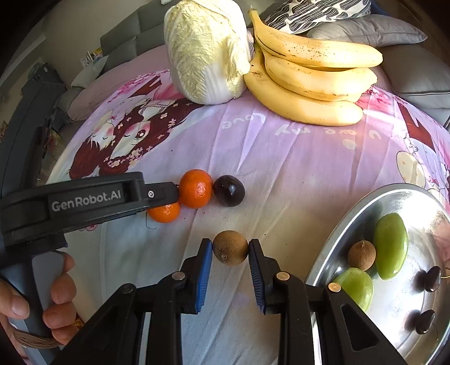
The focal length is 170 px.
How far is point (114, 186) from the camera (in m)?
0.07
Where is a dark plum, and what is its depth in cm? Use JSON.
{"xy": [229, 190], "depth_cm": 14.6}
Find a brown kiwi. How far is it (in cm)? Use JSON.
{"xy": [231, 247], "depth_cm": 11.4}
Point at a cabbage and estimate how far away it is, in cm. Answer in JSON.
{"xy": [206, 50], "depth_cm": 13.4}
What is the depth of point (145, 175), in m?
0.20
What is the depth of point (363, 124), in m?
0.17
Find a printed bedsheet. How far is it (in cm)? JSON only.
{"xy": [295, 157], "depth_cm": 16.6}
